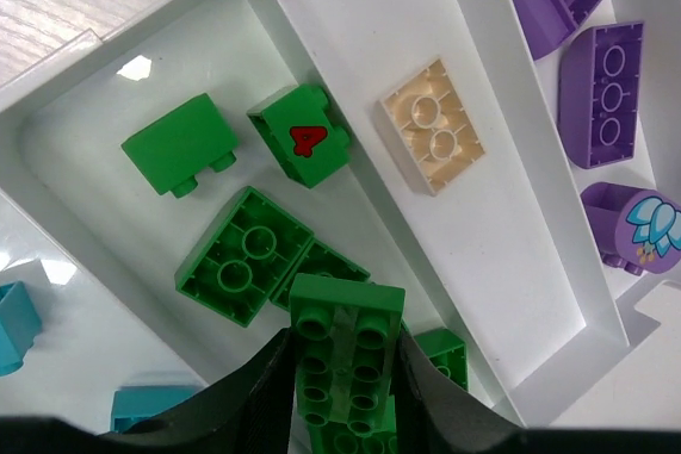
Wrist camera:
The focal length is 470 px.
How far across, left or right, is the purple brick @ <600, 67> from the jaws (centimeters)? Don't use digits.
Eleven centimetres right
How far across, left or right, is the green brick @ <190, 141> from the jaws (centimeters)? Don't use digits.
Five centimetres left
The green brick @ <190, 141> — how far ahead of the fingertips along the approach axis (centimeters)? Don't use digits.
Five centimetres
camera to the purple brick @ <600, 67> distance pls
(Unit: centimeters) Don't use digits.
Twenty-one centimetres
